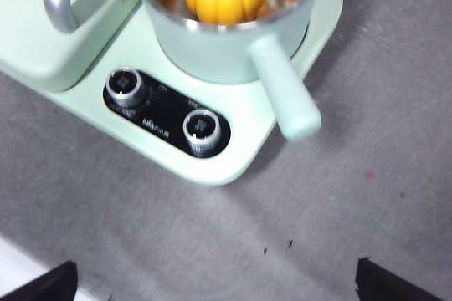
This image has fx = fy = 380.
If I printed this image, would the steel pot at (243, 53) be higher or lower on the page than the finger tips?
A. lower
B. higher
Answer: B
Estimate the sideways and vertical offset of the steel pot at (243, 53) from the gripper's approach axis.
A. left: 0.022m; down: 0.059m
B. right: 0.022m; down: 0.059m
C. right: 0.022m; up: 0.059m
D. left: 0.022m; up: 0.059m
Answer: C
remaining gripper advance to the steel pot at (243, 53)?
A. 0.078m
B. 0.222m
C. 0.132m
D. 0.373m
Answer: B
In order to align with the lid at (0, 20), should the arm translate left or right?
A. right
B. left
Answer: B
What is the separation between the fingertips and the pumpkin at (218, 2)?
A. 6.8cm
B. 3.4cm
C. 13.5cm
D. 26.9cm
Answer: D
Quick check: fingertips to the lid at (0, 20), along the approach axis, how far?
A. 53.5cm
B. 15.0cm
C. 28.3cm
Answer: C
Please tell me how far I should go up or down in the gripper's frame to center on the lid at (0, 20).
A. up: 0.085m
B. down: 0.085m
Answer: A
